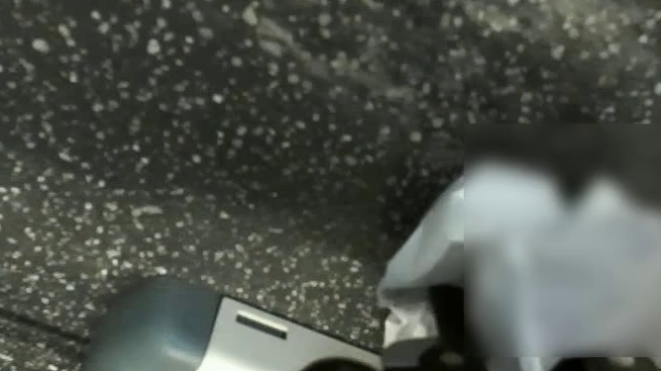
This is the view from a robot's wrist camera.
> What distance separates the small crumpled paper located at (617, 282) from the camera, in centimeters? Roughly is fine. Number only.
13
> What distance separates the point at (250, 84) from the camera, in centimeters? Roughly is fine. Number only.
15
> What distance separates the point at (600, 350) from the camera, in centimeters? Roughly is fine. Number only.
13
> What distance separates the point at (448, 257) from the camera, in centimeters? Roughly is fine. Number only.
15
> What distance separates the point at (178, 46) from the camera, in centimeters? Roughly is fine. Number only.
14
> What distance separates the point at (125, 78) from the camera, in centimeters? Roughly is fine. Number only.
15
